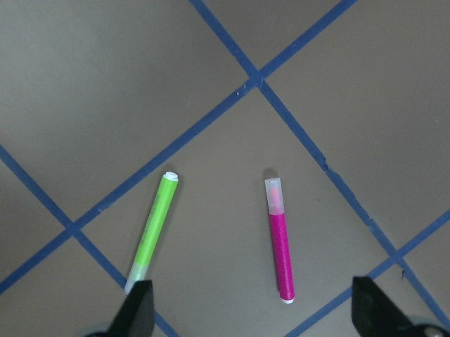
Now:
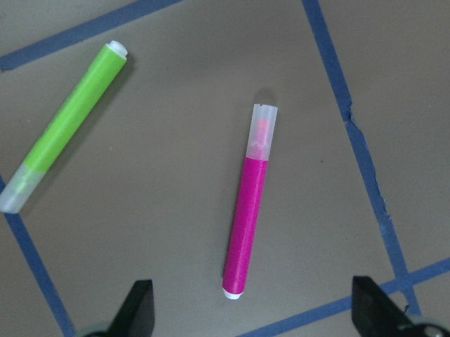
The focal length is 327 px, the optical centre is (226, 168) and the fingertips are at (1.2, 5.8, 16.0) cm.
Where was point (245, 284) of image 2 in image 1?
[295, 291]
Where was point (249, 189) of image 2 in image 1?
[279, 234]
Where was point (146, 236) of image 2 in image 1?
[222, 280]
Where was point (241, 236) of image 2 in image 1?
[282, 263]
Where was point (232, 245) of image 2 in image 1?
[278, 270]
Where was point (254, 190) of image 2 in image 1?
[281, 234]
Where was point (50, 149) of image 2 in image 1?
[149, 249]
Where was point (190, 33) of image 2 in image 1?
[211, 149]
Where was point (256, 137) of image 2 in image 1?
[272, 201]
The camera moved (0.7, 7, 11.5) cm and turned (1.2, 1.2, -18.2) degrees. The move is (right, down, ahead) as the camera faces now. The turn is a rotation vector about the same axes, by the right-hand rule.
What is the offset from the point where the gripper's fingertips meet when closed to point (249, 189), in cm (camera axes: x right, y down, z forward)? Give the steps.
Same point in image 1: (279, 234)
Lens distortion: small
Corrected for the turn = (279, 234) rotated by (-1.2, -1.2, 18.2) degrees = (248, 253)
Disparity in y = 253 - 189 = 64 px
Pixels from centre = 253 - 168 = 85 px
Depth = (focal length · move down - pixels from centre · move ahead) / disparity = (327 · 7 - 85 · 11.5) / 64 = (2289 - 977.5) / 64 = 1311.5 / 64 = 20.5 cm
Right of the camera = (x - centre x) · depth / focal length = (249 - 226) · 20.5 / 327 = 1.4 cm
Down from the camera = (y - centre y) · depth / focal length = (189 - 168) · 20.5 / 327 = 1.3 cm
From the fingertips = (right, down, depth) - fingertips = (1.4, 1.3, 20.5) - (1.2, 5.8, 16.0) = (0.2, -4.5, 4.5) cm
Between the fingers? no
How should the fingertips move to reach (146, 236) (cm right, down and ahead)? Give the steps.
Same point in image 1: (222, 280)
Lens distortion: small
Corrected for the turn = (222, 280) rotated by (-1.2, -1.2, 18.2) degrees = (179, 280)
Disparity in y = 280 - 236 = 44 px
Pixels from centre = 280 - 168 = 112 px
Depth = (focal length · move down - pixels from centre · move ahead) / disparity = (327 · 7 - 112 · 11.5) / 44 = (2289 - 1288) / 44 = 1001 / 44 = 22.8 cm
Right of the camera = (x - centre x) · depth / focal length = (146 - 226) · 22.8 / 327 = -5.6 cm
Down from the camera = (y - centre y) · depth / focal length = (236 - 168) · 22.8 / 327 = 4.7 cm
From the fingertips = (right, down, depth) - fingertips = (-5.6, 4.7, 22.8) - (1.2, 5.8, 16.0) = (-6.8, -1.1, 6.8) cm
Between the fingers? no
